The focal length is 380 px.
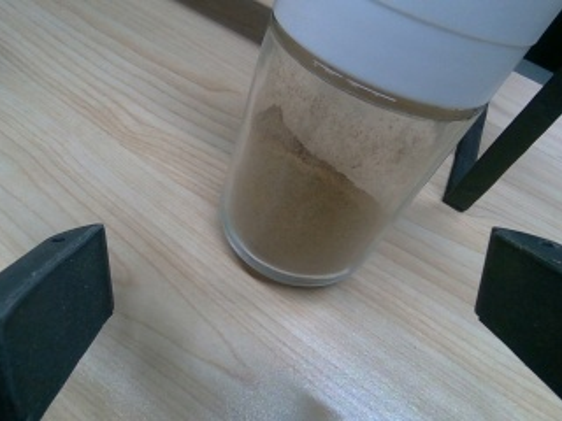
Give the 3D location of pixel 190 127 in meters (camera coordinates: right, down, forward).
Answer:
(-0.029, -0.026, 0.119)

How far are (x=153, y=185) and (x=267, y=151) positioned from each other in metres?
0.04

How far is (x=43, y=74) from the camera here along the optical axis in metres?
0.11

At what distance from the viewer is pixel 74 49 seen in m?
0.13

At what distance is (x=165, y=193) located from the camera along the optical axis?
9.8 cm

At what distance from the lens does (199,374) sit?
7.1 centimetres

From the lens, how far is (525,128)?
0.364 feet

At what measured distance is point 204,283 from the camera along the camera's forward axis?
84mm

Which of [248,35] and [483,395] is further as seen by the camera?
[248,35]

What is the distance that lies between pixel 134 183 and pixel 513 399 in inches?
4.10

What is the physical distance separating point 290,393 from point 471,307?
59 millimetres

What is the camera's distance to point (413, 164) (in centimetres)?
6.3

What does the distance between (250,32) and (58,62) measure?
0.09m

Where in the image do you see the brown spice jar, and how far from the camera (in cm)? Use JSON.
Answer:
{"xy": [353, 149], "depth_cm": 6.0}

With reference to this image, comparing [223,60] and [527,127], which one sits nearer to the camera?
[527,127]

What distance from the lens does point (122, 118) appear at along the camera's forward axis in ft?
0.36

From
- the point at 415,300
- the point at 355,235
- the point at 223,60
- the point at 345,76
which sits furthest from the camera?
the point at 223,60

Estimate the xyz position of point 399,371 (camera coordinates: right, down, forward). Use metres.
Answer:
(0.026, 0.035, 0.085)
